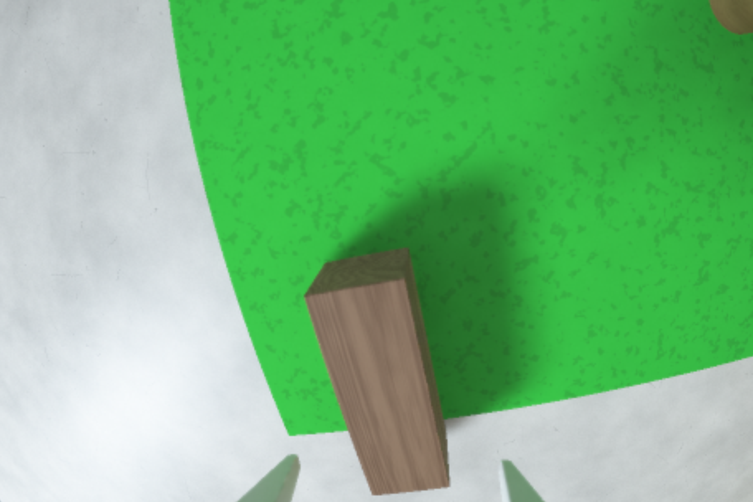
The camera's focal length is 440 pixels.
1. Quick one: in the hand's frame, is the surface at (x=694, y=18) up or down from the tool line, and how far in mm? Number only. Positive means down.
-151
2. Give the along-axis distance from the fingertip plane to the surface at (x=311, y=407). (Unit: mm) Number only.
87
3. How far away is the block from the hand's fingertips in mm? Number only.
51
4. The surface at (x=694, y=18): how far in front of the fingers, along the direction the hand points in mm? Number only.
92
